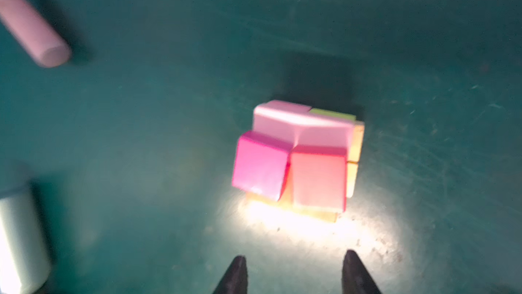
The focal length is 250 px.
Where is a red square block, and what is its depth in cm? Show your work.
Location: (319, 165)
Edge pixels: (293, 177), (346, 180)
Apparent span = √((346 − 293)² + (180 − 177)²) = 53 px
Real span ≈ 2.9 cm
Distance from the camera = focal length × real span / apparent span = 250 × 2.9 / 53 = 13.7 cm
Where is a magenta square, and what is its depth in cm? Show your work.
Location: (262, 152)
Edge pixels: (253, 192), (267, 136)
Apparent span = √((267 − 253)² + (192 − 136)²) = 58 px
Real span ≈ 3.2 cm
Distance from the camera = focal length × real span / apparent span = 250 × 3.2 / 58 = 13.8 cm
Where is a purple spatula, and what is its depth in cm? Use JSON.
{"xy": [38, 38], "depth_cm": 21.7}
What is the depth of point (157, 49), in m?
0.213
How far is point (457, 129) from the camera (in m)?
0.164
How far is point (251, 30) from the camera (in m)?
0.188
